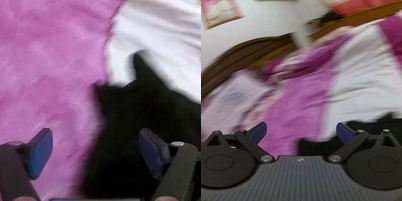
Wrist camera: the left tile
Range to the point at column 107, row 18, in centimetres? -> 58.1cm
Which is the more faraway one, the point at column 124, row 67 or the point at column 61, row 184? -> the point at column 124, row 67
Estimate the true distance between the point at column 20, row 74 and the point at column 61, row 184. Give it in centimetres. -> 14.0cm
